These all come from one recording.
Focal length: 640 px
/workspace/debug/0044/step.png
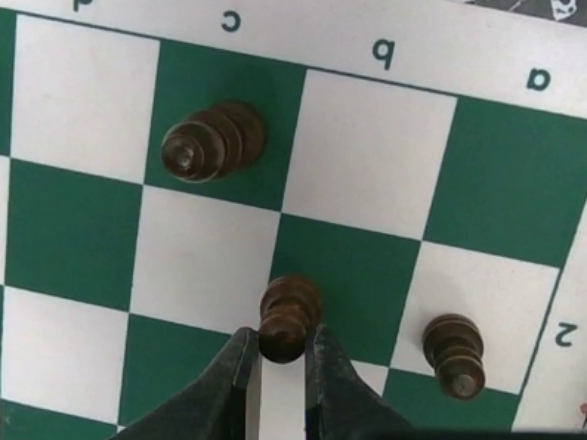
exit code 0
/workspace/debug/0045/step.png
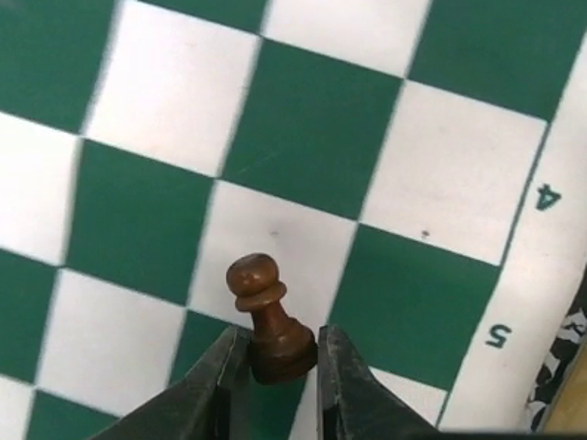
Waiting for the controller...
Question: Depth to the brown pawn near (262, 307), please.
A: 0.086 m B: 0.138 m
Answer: B: 0.138 m

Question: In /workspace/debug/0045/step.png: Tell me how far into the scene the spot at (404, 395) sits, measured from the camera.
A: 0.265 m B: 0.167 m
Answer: B: 0.167 m

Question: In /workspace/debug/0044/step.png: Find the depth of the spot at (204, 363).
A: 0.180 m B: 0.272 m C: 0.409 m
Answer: A: 0.180 m

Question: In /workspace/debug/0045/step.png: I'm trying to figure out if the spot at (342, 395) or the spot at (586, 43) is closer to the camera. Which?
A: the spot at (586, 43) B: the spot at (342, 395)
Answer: B: the spot at (342, 395)

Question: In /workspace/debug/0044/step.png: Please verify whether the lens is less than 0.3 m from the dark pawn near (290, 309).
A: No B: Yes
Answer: B: Yes

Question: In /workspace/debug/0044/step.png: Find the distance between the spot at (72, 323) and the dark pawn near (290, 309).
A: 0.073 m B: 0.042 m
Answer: A: 0.073 m

